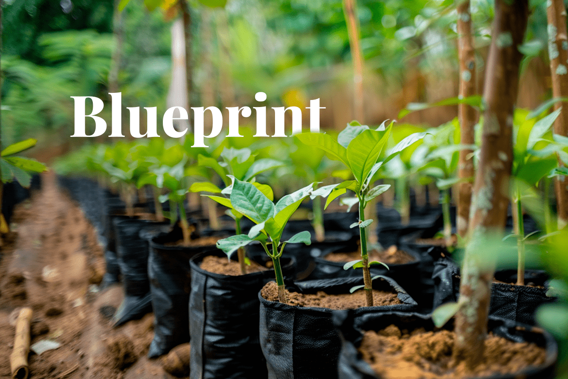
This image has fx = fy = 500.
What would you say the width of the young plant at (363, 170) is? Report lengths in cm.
~10.9 cm
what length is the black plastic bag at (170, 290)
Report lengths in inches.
~7.1 in
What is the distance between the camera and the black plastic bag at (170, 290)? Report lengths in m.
~0.718 m
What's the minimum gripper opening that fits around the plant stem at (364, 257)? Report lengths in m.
~0.006 m
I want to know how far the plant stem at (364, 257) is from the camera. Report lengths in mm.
~452 mm
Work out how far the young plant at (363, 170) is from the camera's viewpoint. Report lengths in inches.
~17.6 in
